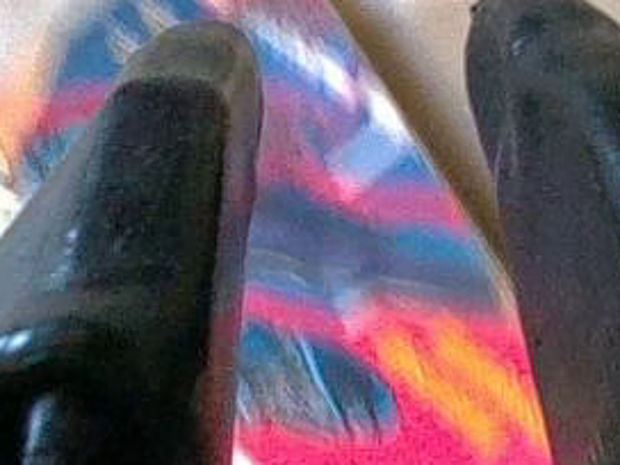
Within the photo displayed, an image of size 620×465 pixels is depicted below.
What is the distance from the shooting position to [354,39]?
189mm

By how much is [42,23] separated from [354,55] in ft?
0.302

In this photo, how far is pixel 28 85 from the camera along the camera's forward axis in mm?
229

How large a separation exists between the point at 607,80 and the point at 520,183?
0.015 metres

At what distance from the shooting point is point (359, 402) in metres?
0.168

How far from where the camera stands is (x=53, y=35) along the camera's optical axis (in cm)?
23.0

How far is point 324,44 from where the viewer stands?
0.628 feet

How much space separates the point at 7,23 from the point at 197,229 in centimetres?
19.9

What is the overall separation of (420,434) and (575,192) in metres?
0.101

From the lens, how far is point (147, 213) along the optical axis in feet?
0.205

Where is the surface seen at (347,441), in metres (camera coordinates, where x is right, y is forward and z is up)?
(0.007, 0.167, -0.037)

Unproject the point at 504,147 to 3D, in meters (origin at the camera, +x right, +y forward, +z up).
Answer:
(0.019, 0.086, 0.008)

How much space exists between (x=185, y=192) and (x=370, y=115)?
0.122 m

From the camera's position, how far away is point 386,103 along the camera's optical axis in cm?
18.1

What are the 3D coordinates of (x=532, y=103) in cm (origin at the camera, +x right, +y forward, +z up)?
(1.9, 7.5, 1.1)

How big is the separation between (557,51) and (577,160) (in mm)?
13

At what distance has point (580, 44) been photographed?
2.96 inches

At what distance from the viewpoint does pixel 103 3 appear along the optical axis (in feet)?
0.734
